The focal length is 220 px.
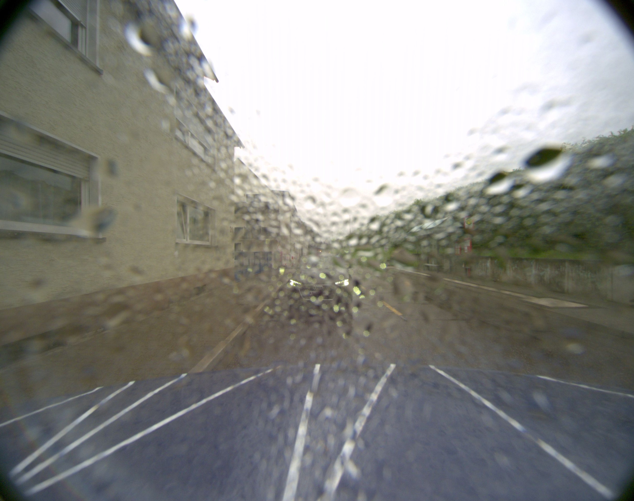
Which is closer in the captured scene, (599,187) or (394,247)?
(599,187)

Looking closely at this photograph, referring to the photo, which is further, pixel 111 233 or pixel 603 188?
pixel 603 188

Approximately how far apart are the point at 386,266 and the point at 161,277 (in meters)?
18.0

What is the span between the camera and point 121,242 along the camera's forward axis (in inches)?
169

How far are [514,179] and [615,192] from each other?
4094mm

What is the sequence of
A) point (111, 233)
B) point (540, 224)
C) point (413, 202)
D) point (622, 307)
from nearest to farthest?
1. point (111, 233)
2. point (622, 307)
3. point (540, 224)
4. point (413, 202)

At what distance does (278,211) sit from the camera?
994 inches

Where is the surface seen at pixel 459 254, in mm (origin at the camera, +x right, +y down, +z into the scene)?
(7772, 80, 12256)

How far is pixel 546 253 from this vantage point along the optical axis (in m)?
9.52

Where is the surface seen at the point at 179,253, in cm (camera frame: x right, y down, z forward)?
(-380, 0, 609)

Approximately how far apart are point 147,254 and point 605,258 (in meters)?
13.6

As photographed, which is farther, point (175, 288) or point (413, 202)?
point (413, 202)

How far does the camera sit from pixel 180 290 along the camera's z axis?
6.11m

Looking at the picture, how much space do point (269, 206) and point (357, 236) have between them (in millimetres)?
28395

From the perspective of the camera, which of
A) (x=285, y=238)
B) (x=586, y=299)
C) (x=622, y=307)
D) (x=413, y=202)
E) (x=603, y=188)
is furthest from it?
(x=285, y=238)

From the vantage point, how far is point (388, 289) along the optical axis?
9.49 m

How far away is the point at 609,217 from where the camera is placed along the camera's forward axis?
7299 millimetres

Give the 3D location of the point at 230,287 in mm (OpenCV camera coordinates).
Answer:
(-3812, 1495, 9653)

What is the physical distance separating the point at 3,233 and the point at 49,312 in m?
1.22

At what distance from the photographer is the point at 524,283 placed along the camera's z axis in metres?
8.07

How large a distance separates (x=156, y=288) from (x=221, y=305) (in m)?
1.88

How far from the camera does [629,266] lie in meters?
6.42

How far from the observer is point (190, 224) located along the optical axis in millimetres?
7634
